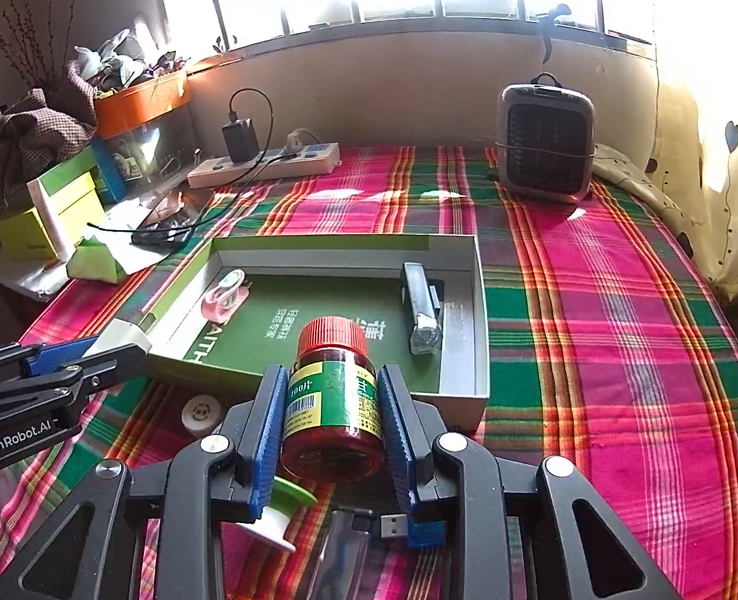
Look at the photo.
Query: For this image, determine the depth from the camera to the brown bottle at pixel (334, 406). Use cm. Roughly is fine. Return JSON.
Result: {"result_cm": 10}
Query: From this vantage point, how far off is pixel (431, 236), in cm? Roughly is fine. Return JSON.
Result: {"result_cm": 28}
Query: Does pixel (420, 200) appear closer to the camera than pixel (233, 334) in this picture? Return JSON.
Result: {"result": false}
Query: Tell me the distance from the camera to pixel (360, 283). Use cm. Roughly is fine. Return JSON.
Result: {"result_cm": 29}
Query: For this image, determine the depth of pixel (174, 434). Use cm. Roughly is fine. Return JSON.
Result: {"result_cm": 20}
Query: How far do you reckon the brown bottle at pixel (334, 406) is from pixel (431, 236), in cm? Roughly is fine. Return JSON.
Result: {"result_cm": 20}
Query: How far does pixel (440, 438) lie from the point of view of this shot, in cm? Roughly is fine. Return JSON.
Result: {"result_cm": 8}
